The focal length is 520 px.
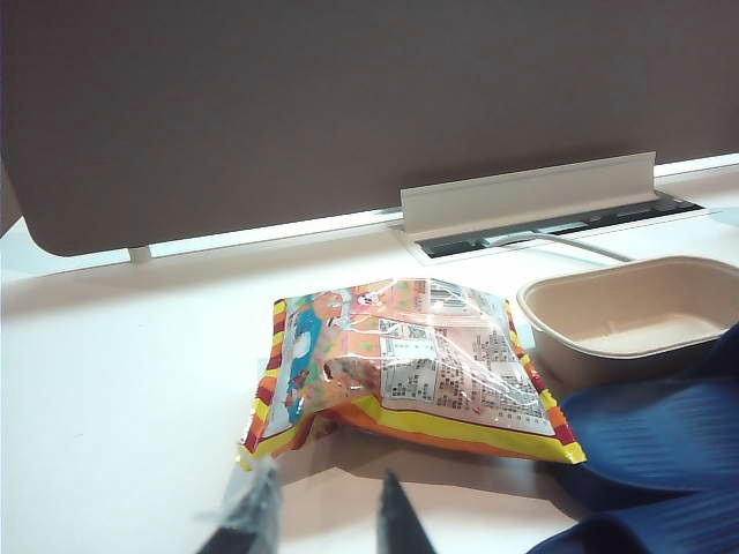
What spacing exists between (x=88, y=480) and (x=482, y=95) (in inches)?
22.29

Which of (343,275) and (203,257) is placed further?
(203,257)

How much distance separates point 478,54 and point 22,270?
0.599 metres

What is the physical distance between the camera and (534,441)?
270mm

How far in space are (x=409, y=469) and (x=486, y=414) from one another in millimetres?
66

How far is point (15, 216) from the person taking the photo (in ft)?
2.167

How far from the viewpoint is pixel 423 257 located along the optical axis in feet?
1.926

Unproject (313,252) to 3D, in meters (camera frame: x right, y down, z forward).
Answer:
(-0.078, -0.031, 0.621)

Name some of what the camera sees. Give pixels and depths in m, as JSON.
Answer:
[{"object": "box", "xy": [635, 317], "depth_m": 0.431}]

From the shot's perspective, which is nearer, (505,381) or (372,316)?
(505,381)

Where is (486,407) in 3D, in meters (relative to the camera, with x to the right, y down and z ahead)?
(0.056, 0.068, 0.275)

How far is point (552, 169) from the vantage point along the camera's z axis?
0.684 meters

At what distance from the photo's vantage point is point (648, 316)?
43.2 centimetres

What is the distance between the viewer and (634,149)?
748 millimetres

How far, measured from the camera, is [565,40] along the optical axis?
0.645 m

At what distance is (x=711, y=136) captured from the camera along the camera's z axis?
77.8 cm

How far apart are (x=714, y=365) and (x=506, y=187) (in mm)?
384

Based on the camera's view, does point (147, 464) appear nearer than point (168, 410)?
Yes
